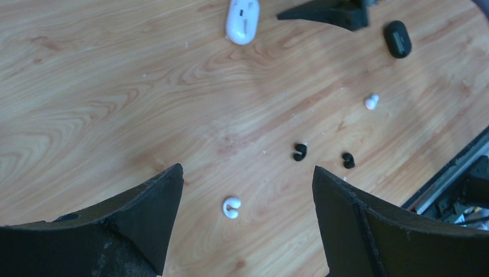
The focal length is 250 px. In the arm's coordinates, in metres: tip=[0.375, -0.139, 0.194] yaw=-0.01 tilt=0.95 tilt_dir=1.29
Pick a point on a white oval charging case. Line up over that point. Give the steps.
White oval charging case: pixel (243, 14)
Where the gripper would land: (196, 155)
Gap right in the picture ~ 0.051 m
Gap up in the picture ~ 0.179 m
Picture right, in the arm's axes = (cos(yaw), sin(yaw)) = (cos(-0.01), sin(-0.01)) = (1.000, -0.010)
Picture up, in the arm's axes = (-sin(yaw), cos(yaw)) = (0.010, 1.000)
Move = gap right * picture right + gap up * picture up = 0.051 * (1.000, -0.010) + 0.179 * (0.010, 1.000) = (0.053, 0.178) m
Target = tip + move = (0.375, -0.139) + (0.053, 0.178) = (0.428, 0.039) m
Distance to move = sqrt(0.053**2 + 0.178**2) = 0.186 m
Lined up already (within 0.02 m)? 0.186 >= 0.02, so no
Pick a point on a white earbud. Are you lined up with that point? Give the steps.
White earbud: pixel (233, 202)
Where the gripper would land: (196, 155)
Gap right in the picture ~ 0.049 m
Gap up in the picture ~ -0.064 m
Picture right, in the arm's axes = (cos(yaw), sin(yaw)) = (cos(-0.01), sin(-0.01)) = (1.000, -0.010)
Picture up, in the arm's axes = (-sin(yaw), cos(yaw)) = (0.010, 1.000)
Move = gap right * picture right + gap up * picture up = 0.049 * (1.000, -0.010) + (-0.064) * (0.010, 1.000) = (0.048, -0.064) m
Target = tip + move = (0.375, -0.139) + (0.048, -0.064) = (0.423, -0.203) m
Distance to move = sqrt(0.048**2 + (-0.064)**2) = 0.080 m
Lined up (within 0.02 m)? 0.080 >= 0.02, so no
